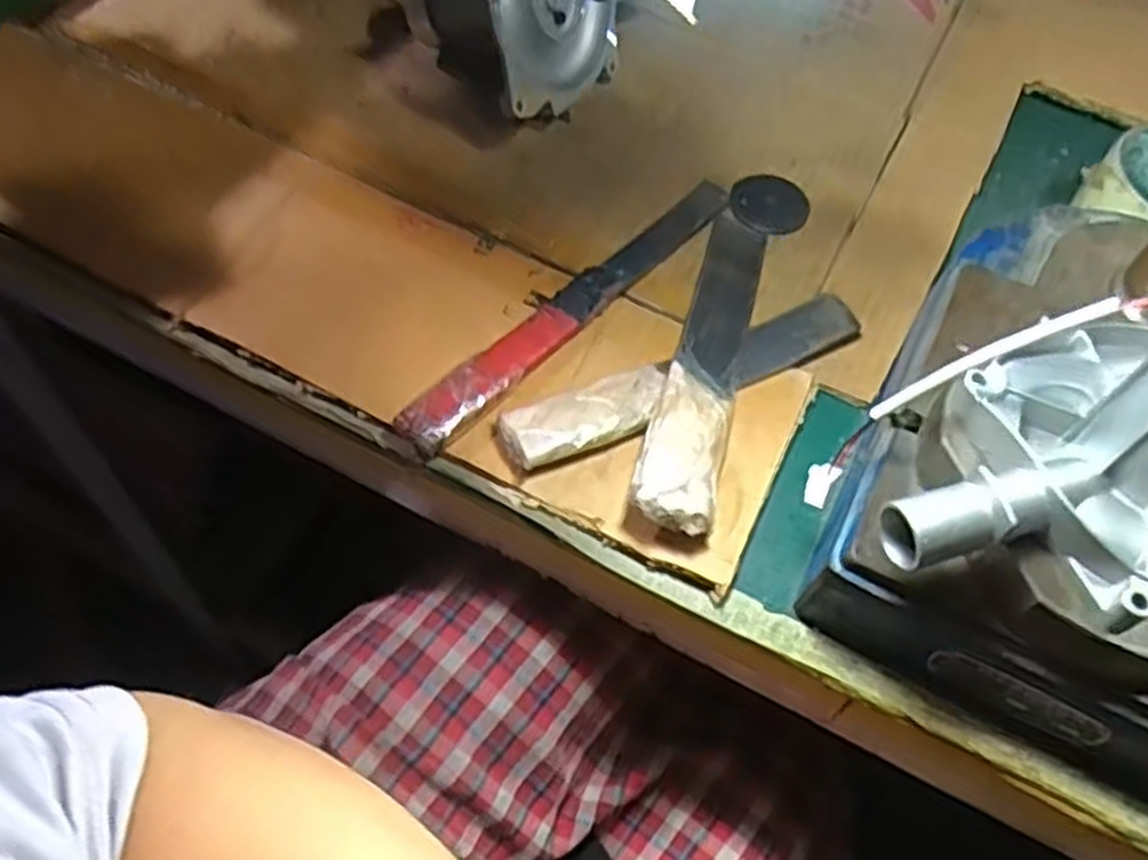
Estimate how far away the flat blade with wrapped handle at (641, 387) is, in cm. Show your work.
Edge pixels: (504, 448), (855, 319)
True span parallel to the image plane ≈ 17.4 cm
Apparent span = √((855 - 504)² + (448 - 319)²) = 374 px
Focal length ≈ 910 px
Distance = focal length × true span / apparent span = 910 × 17.4 / 374 = 42.3 cm
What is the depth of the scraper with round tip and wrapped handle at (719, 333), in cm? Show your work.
Edge pixels: (774, 174), (663, 526)
True span parallel to the image plane ≈ 17.6 cm
Apparent span = √((774 - 663)² + (526 - 174)²) = 369 px
Distance = focal length × true span / apparent span = 910 × 17.6 / 369 = 43.4 cm
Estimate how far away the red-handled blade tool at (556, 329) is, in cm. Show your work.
Edge pixels: (408, 439), (714, 184)
True span parallel to the image plane ≈ 19.6 cm
Apparent span = √((714 - 408)² + (439 - 184)²) = 398 px
Distance = focal length × true span / apparent span = 910 × 19.6 / 398 = 44.8 cm
